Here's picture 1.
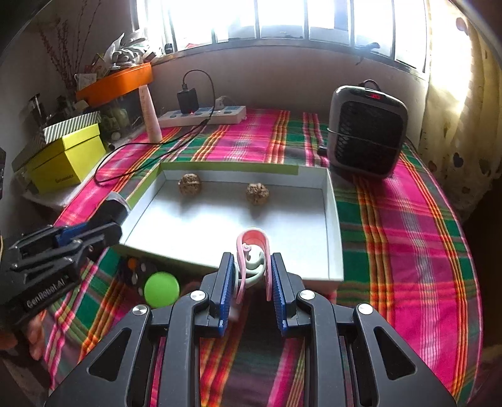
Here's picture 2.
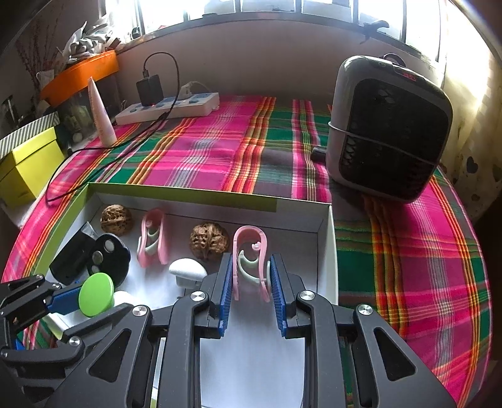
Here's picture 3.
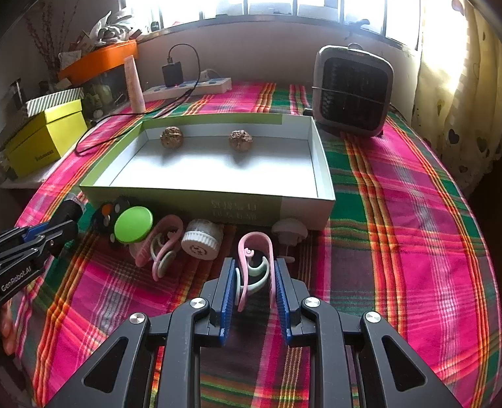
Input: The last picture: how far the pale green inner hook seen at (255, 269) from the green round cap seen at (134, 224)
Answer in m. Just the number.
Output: 0.092
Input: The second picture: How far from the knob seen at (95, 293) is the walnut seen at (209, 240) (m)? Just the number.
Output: 0.085
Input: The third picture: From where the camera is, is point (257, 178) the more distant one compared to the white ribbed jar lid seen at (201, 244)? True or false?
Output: true
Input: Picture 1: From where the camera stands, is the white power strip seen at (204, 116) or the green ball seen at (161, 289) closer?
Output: green ball
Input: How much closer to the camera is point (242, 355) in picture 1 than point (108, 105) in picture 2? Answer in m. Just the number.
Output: 0.269
